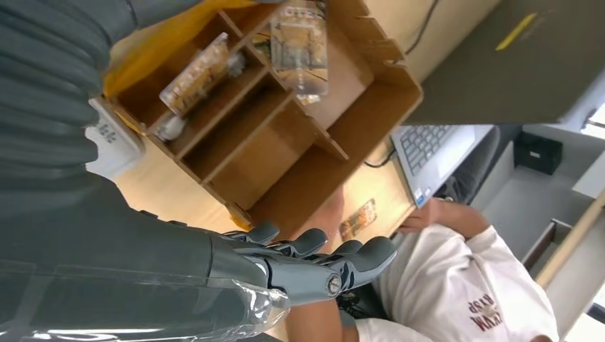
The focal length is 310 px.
The 3D distance between the surface at <586, 295> and the box at <343, 114> comes to 327.7 centimetres.
Between the surface at <198, 147> and the box at <343, 114>, the one that comes first in depth is the surface at <198, 147>.
The distance from the camera to the surface at <586, 295> is 246.5 centimetres.
The distance between the lens and the surface at <220, 138> is 26.0 centimetres.
The z-distance from the camera to the surface at <195, 172> is 24.6 centimetres.
In the real scene, the surface at <187, 205> and the surface at <200, 130> are separated by 15.2 centimetres, point to point.
From the lens, the surface at <200, 130> is about 23.4 centimetres away.
